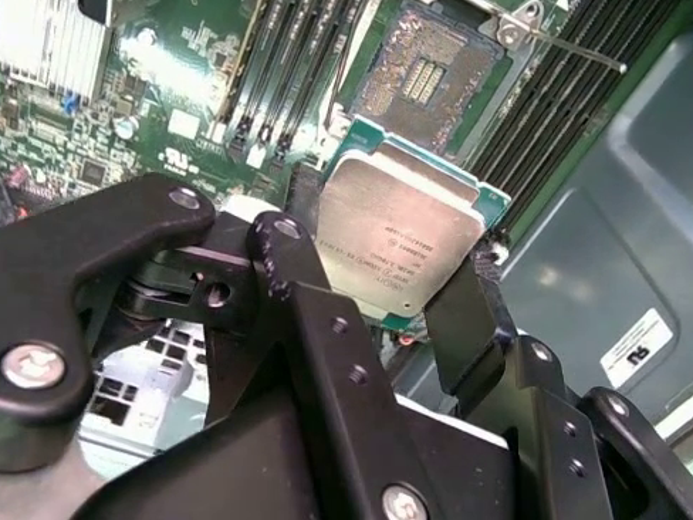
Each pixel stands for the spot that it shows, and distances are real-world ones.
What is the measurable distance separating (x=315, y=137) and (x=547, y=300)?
0.451 ft

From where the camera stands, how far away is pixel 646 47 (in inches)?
9.87

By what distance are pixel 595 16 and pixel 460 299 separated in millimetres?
170

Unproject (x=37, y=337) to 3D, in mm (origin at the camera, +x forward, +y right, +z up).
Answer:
(64, -35, -9)

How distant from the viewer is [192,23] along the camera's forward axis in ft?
0.817

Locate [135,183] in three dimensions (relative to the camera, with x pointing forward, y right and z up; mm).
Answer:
(102, -38, 14)

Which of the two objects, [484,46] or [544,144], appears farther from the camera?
[544,144]

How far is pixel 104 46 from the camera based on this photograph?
24.8cm

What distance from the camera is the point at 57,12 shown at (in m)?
0.239

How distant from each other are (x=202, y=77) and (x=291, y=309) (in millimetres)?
206

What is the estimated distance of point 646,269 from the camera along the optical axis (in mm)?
216

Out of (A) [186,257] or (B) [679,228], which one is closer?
(A) [186,257]

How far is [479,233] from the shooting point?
0.146 metres

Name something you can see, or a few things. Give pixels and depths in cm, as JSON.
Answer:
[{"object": "cpu", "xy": [398, 236], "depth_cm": 14.6}, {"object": "thin lever rod", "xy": [575, 51], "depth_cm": 25.2}]

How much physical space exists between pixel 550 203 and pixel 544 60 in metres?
0.075

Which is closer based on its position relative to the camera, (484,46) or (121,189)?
(121,189)

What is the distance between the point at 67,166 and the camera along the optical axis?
0.949 ft

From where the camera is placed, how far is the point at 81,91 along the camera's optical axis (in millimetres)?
261
